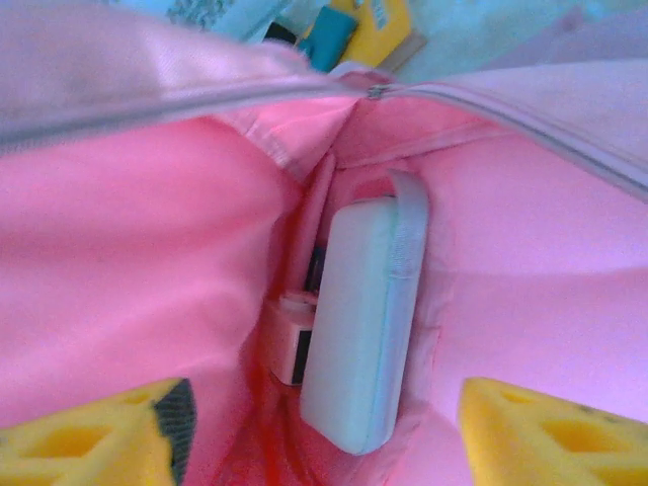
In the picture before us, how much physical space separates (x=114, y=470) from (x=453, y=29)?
389mm

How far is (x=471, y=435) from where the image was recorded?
8.8cm

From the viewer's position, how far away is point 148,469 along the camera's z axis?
0.073m

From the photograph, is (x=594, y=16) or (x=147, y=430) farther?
(x=594, y=16)

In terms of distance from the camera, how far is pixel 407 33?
0.372 metres

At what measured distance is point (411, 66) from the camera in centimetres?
37.4

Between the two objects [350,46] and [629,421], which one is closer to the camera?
[629,421]

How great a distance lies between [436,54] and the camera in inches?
13.94

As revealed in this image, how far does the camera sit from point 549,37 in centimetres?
28.3

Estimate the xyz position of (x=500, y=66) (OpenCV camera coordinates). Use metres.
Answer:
(0.137, -0.138, 0.308)

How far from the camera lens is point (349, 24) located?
1.391ft

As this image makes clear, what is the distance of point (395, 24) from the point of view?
38.2cm

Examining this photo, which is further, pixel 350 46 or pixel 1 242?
pixel 350 46

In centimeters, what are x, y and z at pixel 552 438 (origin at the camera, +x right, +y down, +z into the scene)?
(3.7, 3.2, 6.4)

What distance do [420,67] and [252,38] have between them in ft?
1.247

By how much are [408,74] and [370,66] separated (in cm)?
4.7

